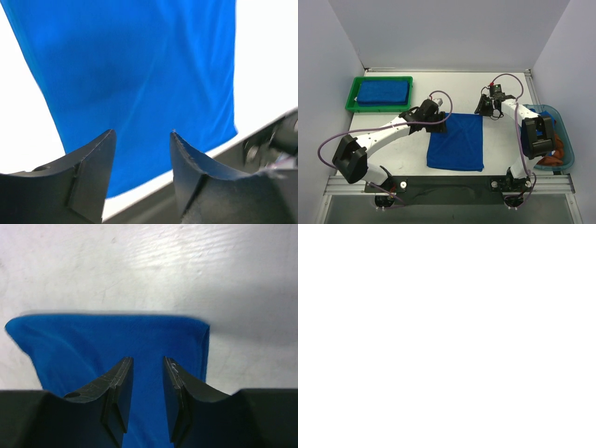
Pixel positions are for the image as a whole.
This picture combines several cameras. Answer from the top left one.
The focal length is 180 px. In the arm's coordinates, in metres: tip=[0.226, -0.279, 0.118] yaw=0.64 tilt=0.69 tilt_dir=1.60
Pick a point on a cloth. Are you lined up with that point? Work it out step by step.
Cloth: at (140, 70)
Spot straight below the gripper: (111, 103)
Offset right in the picture ≈ 0.041 m
Offset up in the picture ≈ 0.040 m
Picture right, in the arm's axes = (cos(yaw), sin(yaw)) = (cos(0.64), sin(0.64)) = (0.802, 0.597)
Picture up, in the arm's axes = (-sin(yaw), cos(yaw)) = (-0.597, 0.802)
Move = offset right × picture right + offset up × picture up = 0.041 × (0.802, 0.597) + 0.040 × (-0.597, 0.802) = (0.009, 0.057) m
Target = tip + move = (0.226, -0.279) + (0.009, 0.057) = (0.235, -0.222) m
Length of the move = √(0.009² + 0.057²) = 0.058 m
Lined up (within 0.02 m)? 0.058 ≥ 0.02, so no
